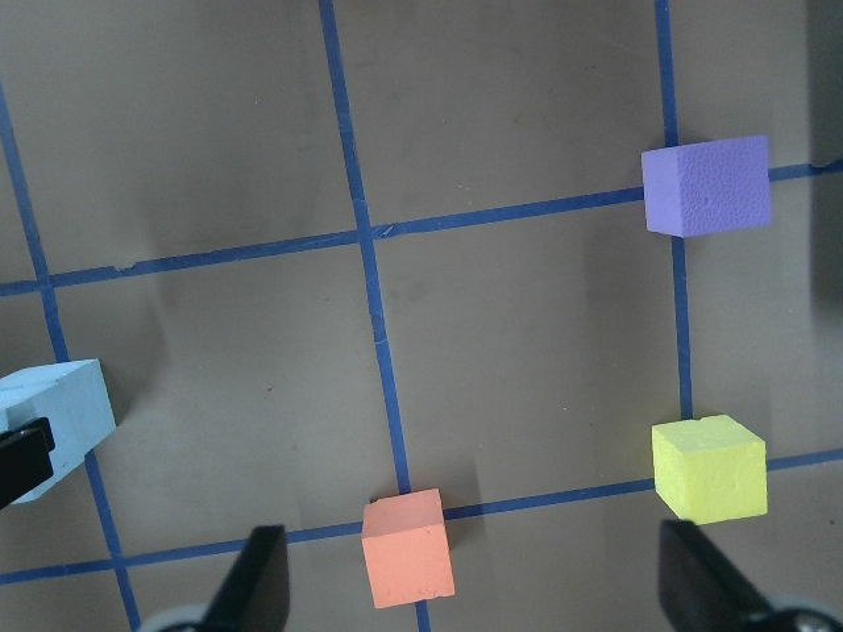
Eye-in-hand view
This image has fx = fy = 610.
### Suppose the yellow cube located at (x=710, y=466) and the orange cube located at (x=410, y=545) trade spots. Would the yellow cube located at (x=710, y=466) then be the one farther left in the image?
yes

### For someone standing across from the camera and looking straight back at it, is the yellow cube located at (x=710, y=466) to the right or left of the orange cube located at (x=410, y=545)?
left

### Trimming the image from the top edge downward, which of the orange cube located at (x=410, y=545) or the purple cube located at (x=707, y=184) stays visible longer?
the orange cube

